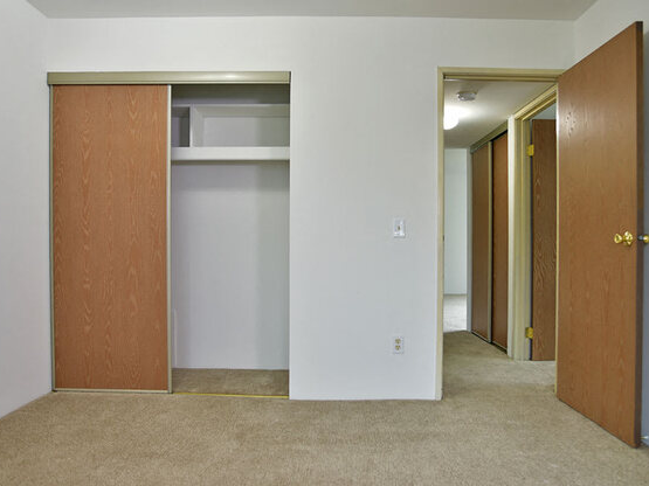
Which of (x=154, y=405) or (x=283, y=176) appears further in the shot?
(x=283, y=176)

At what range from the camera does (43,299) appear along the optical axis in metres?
2.59

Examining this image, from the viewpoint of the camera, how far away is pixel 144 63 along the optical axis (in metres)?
2.57

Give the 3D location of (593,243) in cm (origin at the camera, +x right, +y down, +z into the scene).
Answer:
(137, 0, 211)

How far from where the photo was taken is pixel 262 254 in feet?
10.1

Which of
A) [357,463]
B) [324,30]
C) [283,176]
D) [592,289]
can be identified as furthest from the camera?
[283,176]

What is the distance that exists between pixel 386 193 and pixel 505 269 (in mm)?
1847

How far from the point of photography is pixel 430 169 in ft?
8.09

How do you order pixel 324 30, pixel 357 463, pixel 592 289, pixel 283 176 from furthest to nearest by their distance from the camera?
pixel 283 176
pixel 324 30
pixel 592 289
pixel 357 463

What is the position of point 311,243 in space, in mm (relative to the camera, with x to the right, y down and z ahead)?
(-73, 3, 2499)

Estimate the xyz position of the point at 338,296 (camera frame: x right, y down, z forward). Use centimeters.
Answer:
(8, 31, 250)

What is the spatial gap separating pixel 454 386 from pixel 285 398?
1.09 meters

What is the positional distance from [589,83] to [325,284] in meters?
1.78

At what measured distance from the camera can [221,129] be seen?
10.2 ft

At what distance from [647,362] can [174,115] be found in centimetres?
318

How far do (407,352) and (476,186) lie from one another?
259cm

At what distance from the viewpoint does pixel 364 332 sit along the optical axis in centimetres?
249

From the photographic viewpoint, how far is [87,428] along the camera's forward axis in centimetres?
214

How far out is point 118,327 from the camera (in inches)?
103

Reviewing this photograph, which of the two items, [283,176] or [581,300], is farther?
[283,176]

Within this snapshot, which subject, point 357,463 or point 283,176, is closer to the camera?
point 357,463

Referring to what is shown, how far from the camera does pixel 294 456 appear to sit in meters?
1.84

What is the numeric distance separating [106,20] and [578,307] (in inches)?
124
